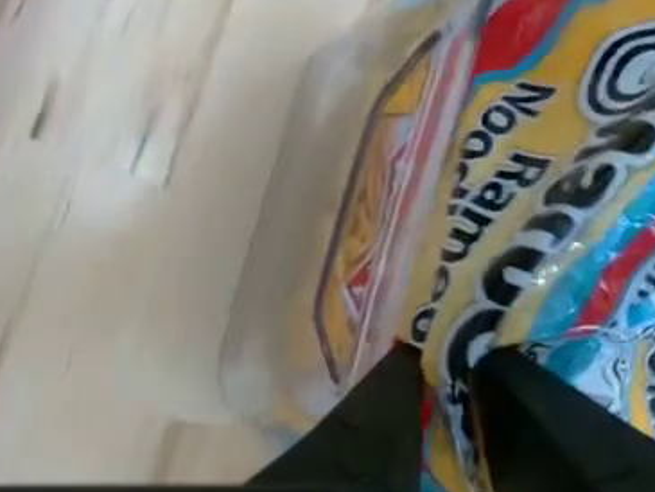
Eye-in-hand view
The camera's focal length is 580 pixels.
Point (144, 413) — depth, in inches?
7.4
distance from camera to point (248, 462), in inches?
8.1
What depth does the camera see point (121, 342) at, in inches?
7.2
